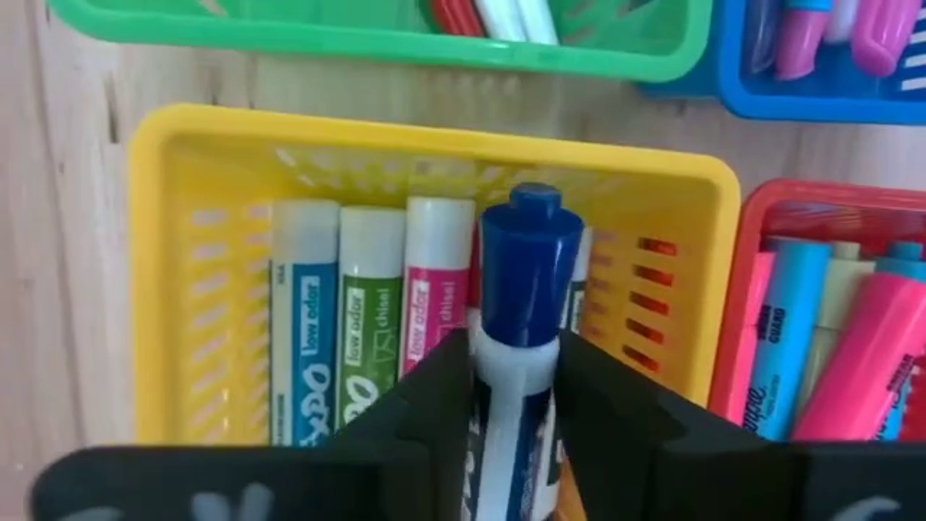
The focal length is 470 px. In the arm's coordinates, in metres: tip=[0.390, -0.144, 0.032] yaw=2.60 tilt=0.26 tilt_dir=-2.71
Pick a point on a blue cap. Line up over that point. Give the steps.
Blue cap: pixel (531, 230)
Spot straight below the gripper: (509, 343)
Offset right in the image ≈ -0.003 m
Offset up in the image ≈ 0.028 m
Image right, in the arm's axes = (cos(yaw), sin(yaw)) = (cos(2.60), sin(2.60)) = (-0.857, 0.516)
Image up, in the arm's axes = (-sin(yaw), cos(yaw)) = (-0.516, -0.857)
Move = offset right · image right + offset up · image up = -0.003 · (-0.857, 0.516) + 0.028 · (-0.516, -0.857) = (-0.012, -0.026) m
New position = tip + move = (0.390, -0.144) + (-0.012, -0.026) = (0.378, -0.170) m
Distance to move = √((-0.012)² + (-0.026)²) = 0.029 m
Lined up before moving (within 0.02 m)? 0.029 ≥ 0.02, so no
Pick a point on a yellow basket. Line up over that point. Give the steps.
Yellow basket: pixel (223, 159)
Spot straight below the gripper: (509, 343)
Offset right in the image ≈ -0.058 m
Offset up in the image ≈ 0.041 m
Image right, in the arm's axes = (cos(yaw), sin(yaw)) = (cos(2.60), sin(2.60)) = (-0.857, 0.516)
Image up, in the arm's axes = (-sin(yaw), cos(yaw)) = (-0.516, -0.857)
Move = offset right · image right + offset up · image up = -0.058 · (-0.857, 0.516) + 0.041 · (-0.516, -0.857) = (0.029, -0.065) m
New position = tip + move = (0.390, -0.144) + (0.029, -0.065) = (0.419, -0.209) m
Distance to move = √(0.029² + (-0.065)²) = 0.071 m
Lined up before moving (within 0.02 m)? 0.071 ≥ 0.02, so no
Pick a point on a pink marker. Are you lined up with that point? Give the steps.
Pink marker: pixel (439, 236)
Spot straight below the gripper: (509, 343)
Offset right in the image ≈ -0.015 m
Offset up in the image ≈ 0.023 m
Image right, in the arm's axes = (cos(yaw), sin(yaw)) = (cos(2.60), sin(2.60)) = (-0.857, 0.516)
Image up, in the arm's axes = (-sin(yaw), cos(yaw)) = (-0.516, -0.857)
Move = offset right · image right + offset up · image up = -0.015 · (-0.857, 0.516) + 0.023 · (-0.516, -0.857) = (0.001, -0.027) m
New position = tip + move = (0.390, -0.144) + (0.001, -0.027) = (0.391, -0.171) m
Distance to move = √(0.001² + (-0.027)²) = 0.027 m
Lined up (within 0.02 m)? 0.027 ≥ 0.02, so no
